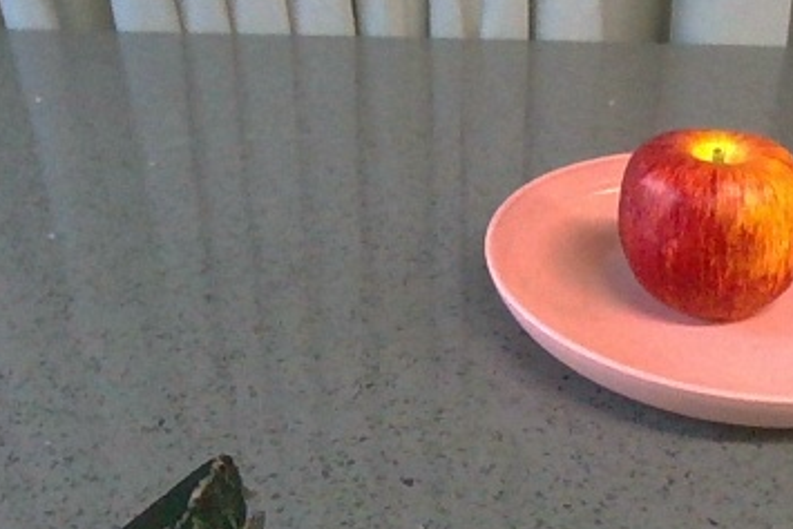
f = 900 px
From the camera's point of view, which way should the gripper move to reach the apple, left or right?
right
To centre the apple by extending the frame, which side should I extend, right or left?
right
